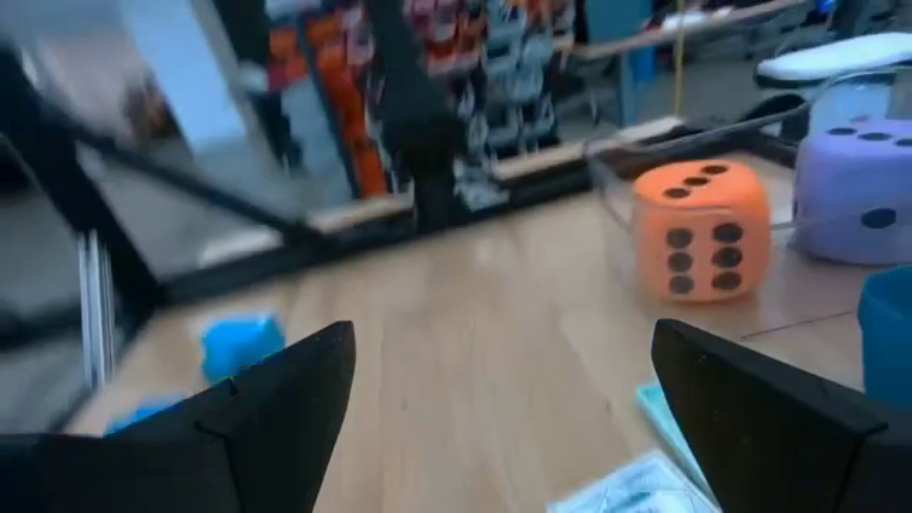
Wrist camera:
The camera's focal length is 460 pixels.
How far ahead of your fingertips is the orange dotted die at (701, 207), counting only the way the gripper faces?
7.3 in
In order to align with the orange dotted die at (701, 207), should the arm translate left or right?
Right
